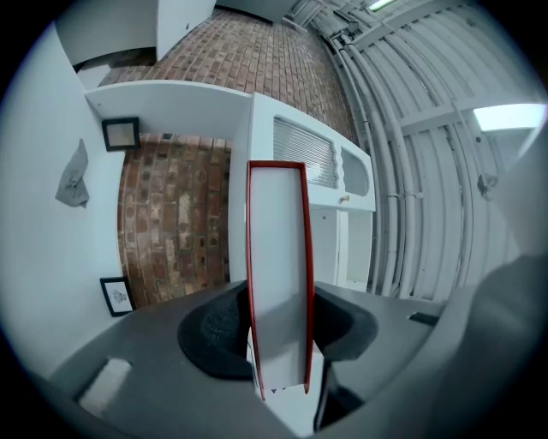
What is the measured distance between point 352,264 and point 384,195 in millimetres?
851

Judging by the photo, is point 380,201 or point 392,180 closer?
point 392,180

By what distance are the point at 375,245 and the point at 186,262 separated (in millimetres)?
1530

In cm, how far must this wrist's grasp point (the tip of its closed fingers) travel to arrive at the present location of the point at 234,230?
30.7

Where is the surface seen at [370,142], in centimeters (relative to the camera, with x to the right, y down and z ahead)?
(96.0, -76.4, 104.0)

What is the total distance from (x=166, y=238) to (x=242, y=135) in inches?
18.71

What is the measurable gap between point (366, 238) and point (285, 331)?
70.7 centimetres

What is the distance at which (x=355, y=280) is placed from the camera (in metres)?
0.618

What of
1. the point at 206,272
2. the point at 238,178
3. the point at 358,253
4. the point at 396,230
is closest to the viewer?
the point at 238,178

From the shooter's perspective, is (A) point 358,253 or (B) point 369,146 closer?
(A) point 358,253

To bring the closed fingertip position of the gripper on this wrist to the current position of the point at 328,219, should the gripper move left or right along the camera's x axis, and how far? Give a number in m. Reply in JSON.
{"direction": "right", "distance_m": 0.187}

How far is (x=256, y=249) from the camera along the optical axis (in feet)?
0.267

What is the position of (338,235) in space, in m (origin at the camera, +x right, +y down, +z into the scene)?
(0.223, 0.063, 0.434)

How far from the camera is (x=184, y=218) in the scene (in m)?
0.458

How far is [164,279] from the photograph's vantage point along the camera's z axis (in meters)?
0.407

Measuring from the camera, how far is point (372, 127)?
1.021m

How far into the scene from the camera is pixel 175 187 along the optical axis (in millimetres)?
439

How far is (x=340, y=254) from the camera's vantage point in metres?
0.438

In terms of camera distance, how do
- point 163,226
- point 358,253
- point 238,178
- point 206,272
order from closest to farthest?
point 238,178, point 163,226, point 206,272, point 358,253

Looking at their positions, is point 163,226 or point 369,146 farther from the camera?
point 369,146

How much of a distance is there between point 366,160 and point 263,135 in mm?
560

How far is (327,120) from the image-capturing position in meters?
0.922

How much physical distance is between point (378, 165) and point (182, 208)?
157.1 cm

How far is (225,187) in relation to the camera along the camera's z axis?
54.0 centimetres

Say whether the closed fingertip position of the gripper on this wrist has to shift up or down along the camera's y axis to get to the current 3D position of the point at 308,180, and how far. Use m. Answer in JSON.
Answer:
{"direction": "up", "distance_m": 0.160}

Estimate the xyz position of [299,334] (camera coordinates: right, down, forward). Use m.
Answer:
(0.017, 0.083, 0.073)

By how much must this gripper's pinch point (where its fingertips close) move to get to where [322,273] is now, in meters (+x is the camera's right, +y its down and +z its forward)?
(0.177, 0.171, 0.368)
